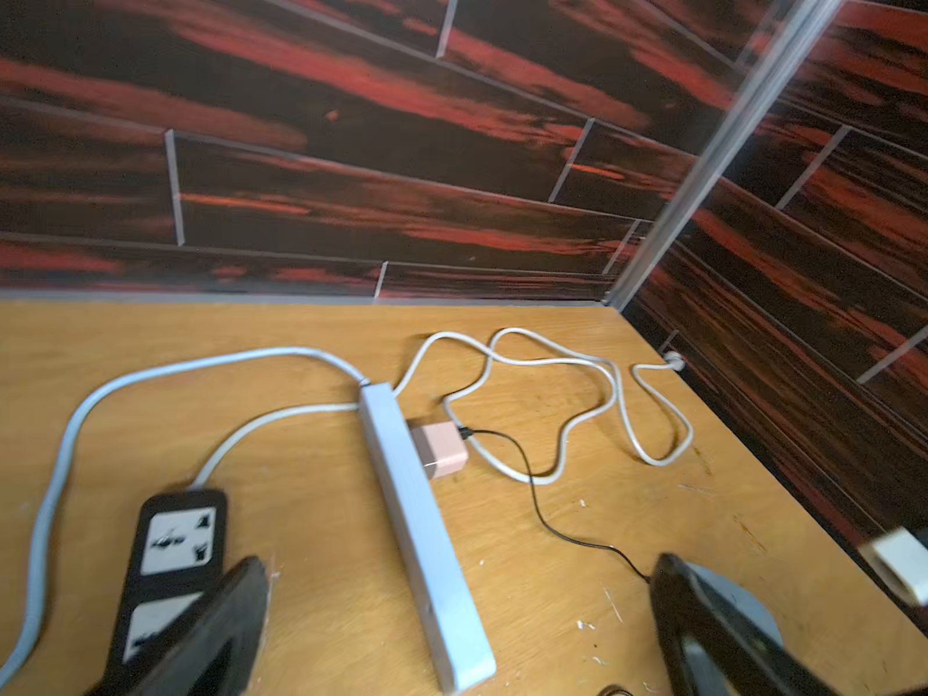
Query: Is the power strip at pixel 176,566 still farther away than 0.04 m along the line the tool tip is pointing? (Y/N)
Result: Y.
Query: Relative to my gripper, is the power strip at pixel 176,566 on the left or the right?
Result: Left, judging by the image.
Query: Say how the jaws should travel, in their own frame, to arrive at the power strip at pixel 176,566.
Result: It's 0.163 m left, 0.122 m down and 0.090 m forward in the gripper's frame.
